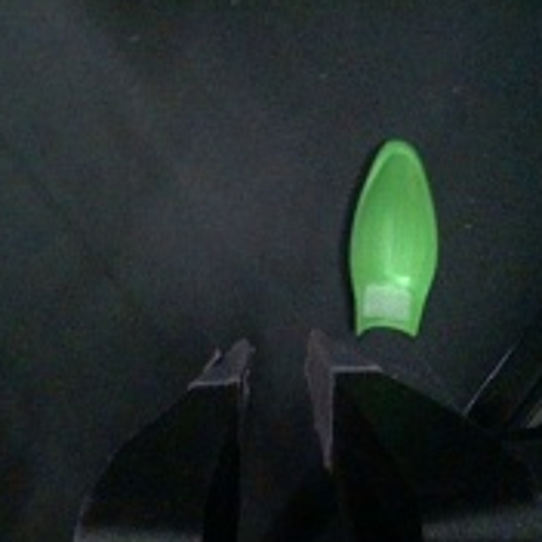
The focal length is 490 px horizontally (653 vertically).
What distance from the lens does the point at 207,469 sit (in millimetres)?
80

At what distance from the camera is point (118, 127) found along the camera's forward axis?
0.181 meters

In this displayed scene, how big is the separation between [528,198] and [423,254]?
0.052m

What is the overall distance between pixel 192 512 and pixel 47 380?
135 mm

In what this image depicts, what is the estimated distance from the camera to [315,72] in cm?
18.7

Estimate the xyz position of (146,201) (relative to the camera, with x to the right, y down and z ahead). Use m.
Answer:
(-0.047, -0.020, 0.183)

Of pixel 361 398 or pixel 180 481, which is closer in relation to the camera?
pixel 180 481

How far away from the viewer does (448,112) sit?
194 mm

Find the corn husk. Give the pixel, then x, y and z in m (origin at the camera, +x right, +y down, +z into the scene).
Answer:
[395,235], at (0.047, -0.010, 0.185)

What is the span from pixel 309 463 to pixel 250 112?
108mm

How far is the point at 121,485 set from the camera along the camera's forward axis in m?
0.076

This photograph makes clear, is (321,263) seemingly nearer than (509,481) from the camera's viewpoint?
No

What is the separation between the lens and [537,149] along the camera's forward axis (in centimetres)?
19.9

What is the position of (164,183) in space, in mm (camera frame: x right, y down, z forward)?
(-40, -25, 184)

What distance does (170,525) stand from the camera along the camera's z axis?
0.229 feet

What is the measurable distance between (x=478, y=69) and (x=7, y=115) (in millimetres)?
181

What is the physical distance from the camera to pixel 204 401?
0.339ft

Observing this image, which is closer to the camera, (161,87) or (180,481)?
(180,481)

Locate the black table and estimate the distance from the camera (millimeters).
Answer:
(78, 127), 179 millimeters
